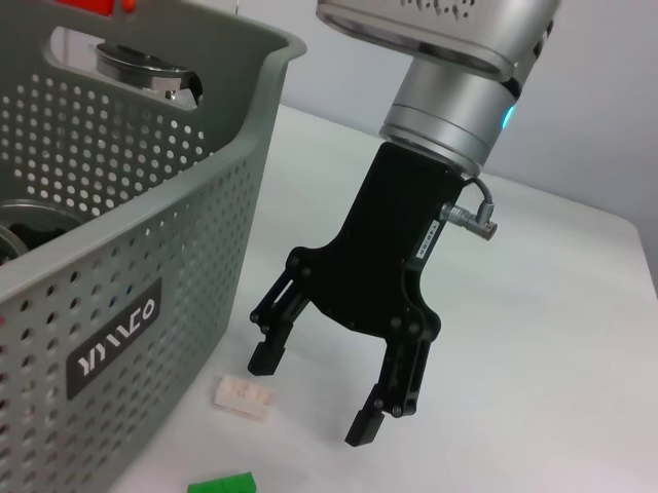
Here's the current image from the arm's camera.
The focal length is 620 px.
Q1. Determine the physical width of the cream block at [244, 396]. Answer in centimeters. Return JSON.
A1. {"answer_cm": 1.9}

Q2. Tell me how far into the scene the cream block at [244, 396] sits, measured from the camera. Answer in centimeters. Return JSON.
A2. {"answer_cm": 35.2}

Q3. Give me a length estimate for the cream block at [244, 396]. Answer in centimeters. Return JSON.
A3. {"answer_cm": 3.1}

